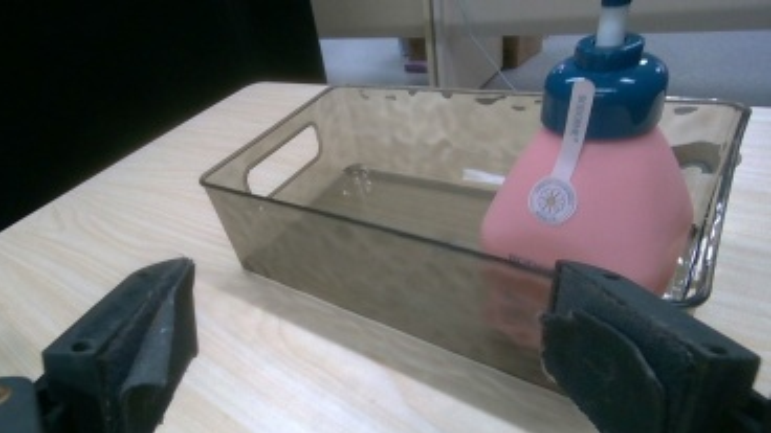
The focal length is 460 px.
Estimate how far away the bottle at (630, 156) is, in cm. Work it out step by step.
Real size ≈ 5.9 cm
Opposite edges: (541, 119), (684, 179)
Apparent size = √((684 - 541)² + (179 - 119)²) = 155 px
Depth = focal length × real size / apparent size = 460 × 5.9 / 155 = 17.5 cm
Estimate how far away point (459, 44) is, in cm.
168.7
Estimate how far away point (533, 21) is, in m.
1.450
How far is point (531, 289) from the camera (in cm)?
17.8
